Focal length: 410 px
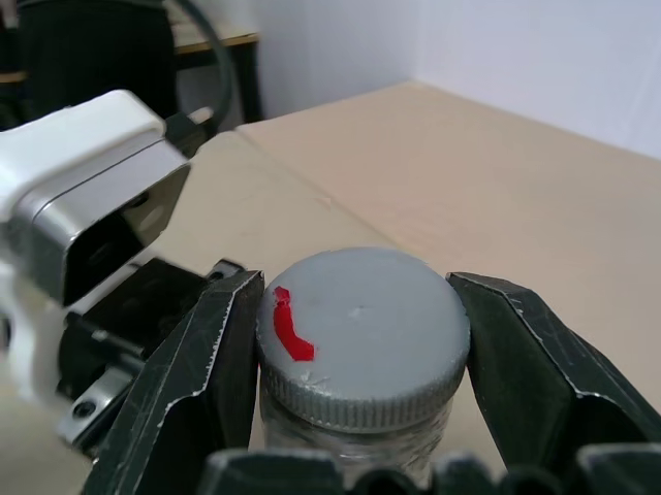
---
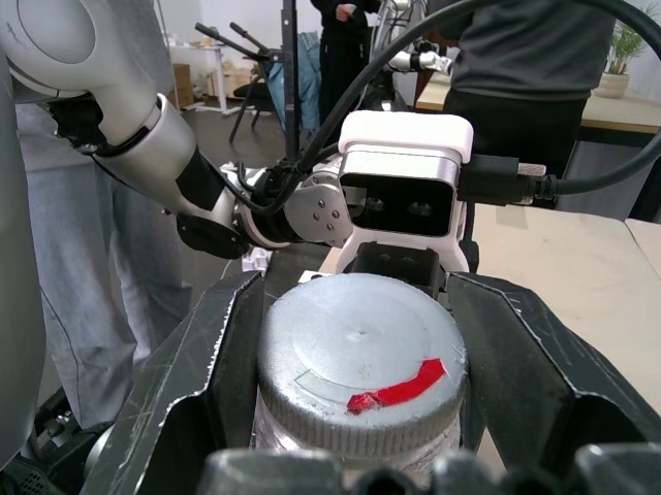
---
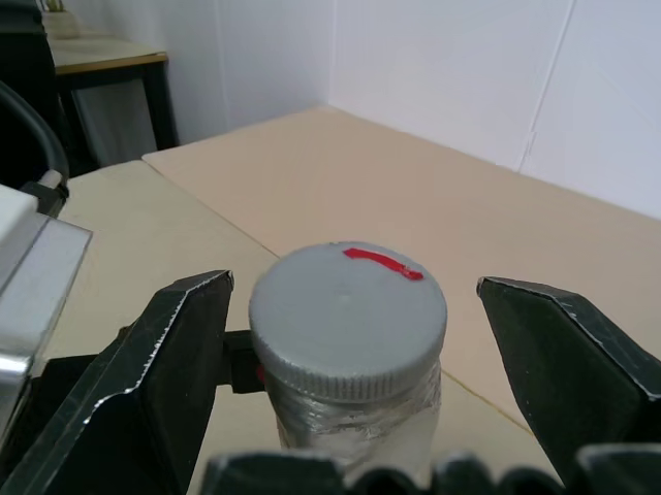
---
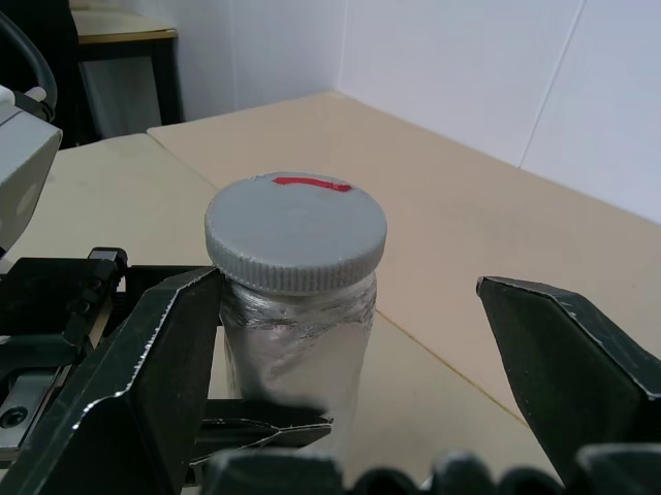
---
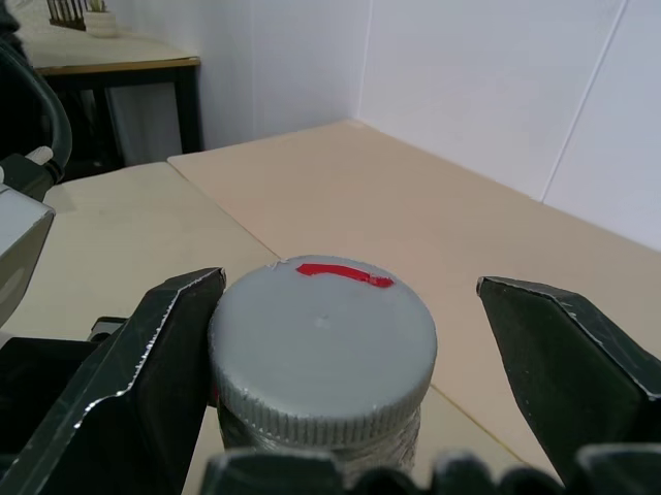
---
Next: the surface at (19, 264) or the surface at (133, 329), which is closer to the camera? The surface at (133, 329) is in front.
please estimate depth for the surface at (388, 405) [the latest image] That's 2.7 in.
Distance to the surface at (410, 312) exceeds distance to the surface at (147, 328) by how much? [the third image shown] Depth difference is 0.9 in.
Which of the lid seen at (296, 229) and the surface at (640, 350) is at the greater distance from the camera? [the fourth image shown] My answer is the lid seen at (296, 229).
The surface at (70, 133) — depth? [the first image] I'd estimate 3.9 in.
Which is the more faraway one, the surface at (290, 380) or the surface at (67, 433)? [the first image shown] The surface at (67, 433) lies farther out.
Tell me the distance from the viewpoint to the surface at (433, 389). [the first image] Close to 3.0 in.
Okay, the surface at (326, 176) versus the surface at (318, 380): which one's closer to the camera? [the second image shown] It looks like the surface at (318, 380) is nearer.
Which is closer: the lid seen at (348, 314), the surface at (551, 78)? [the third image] The lid seen at (348, 314) is nearer the lens.
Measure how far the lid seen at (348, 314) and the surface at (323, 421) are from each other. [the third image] I'd say 0.9 in.
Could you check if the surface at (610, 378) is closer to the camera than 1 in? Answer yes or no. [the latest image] No.
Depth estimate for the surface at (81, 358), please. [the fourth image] The camera is 4.7 in from the surface at (81, 358).
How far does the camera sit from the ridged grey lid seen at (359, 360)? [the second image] The depth is 3.1 in.
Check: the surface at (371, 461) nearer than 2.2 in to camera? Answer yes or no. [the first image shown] No.
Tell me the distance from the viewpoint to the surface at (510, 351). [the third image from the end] It's about 3.4 in away.
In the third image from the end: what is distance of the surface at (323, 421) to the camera Close to 3.2 in.
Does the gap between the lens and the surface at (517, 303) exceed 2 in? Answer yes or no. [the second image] Yes.
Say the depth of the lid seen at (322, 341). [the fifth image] It's roughly 3.0 in from the lens.
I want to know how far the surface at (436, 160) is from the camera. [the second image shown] It's roughly 5.2 in from the lens.
